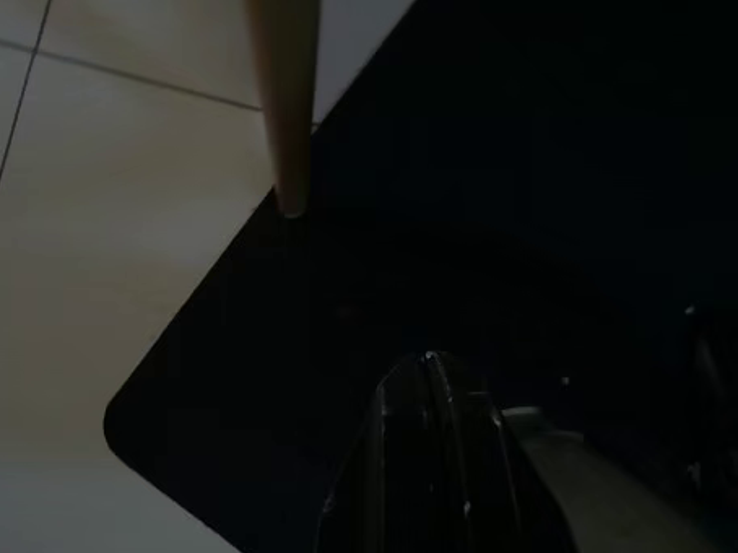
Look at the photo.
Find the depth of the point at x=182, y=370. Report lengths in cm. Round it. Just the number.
61
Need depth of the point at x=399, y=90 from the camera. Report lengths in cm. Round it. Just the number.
63
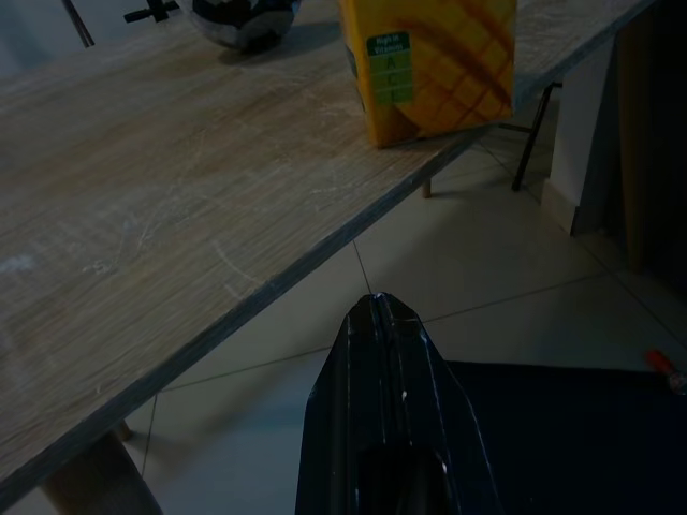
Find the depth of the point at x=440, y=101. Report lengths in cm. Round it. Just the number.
20
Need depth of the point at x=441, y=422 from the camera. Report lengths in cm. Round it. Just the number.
7
